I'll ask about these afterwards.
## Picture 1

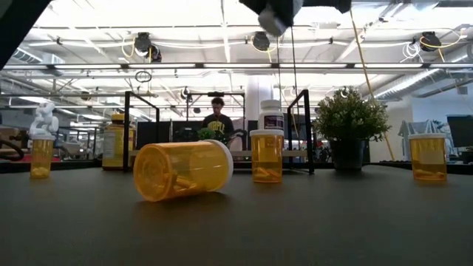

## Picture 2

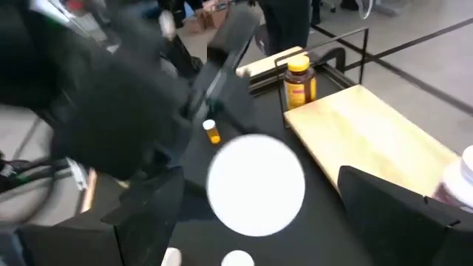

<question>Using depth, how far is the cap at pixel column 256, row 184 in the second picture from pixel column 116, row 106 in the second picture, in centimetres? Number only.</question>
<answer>7.0</answer>
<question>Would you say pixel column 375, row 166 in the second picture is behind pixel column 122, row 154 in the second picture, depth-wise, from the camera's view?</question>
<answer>Yes</answer>
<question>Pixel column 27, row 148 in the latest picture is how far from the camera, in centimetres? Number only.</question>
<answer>244.8</answer>
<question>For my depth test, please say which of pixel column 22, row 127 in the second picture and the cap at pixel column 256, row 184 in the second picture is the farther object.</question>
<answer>pixel column 22, row 127 in the second picture</answer>
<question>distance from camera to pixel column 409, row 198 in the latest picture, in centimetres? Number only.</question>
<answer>7.1</answer>
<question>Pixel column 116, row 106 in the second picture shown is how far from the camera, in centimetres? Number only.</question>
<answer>9.2</answer>
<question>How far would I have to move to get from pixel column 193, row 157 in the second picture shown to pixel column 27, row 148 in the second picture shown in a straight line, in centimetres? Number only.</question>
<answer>278.7</answer>
